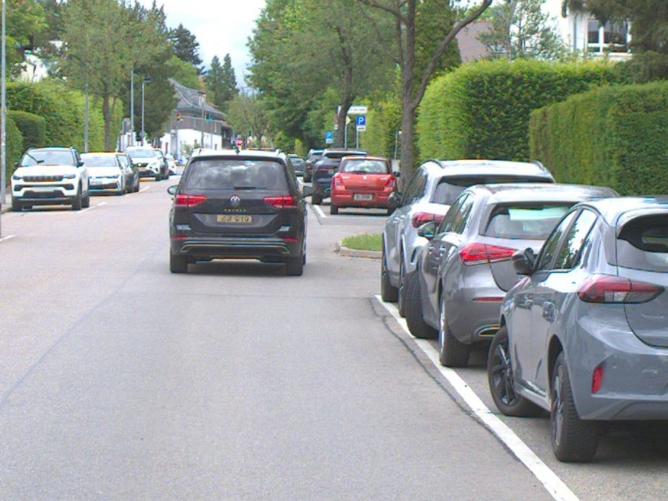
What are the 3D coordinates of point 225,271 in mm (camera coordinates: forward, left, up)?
(32299, 1396, -261)

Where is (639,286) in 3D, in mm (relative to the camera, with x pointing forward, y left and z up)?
(13384, -1613, -188)

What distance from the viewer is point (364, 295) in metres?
28.3

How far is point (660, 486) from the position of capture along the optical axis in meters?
13.0

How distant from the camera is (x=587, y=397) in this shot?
1334 centimetres

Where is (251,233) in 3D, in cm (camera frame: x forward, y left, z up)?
(3197, 104, 21)

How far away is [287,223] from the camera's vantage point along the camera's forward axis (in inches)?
1263

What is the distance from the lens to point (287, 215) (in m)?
32.1

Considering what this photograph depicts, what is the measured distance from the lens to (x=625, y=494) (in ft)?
41.5

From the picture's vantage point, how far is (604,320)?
1335cm

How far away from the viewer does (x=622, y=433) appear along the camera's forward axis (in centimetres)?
1344

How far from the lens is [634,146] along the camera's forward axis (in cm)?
3568
